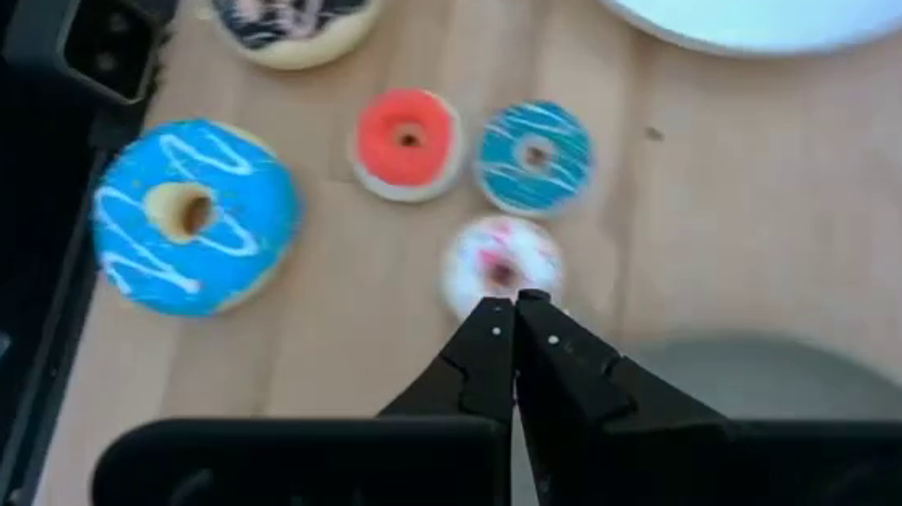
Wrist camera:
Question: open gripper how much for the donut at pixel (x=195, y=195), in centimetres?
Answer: The span of the donut at pixel (x=195, y=195) from edge to edge is 7.9 centimetres.

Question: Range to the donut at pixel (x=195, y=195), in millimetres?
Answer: From the viewpoint of this photo, the donut at pixel (x=195, y=195) is 218 millimetres away.

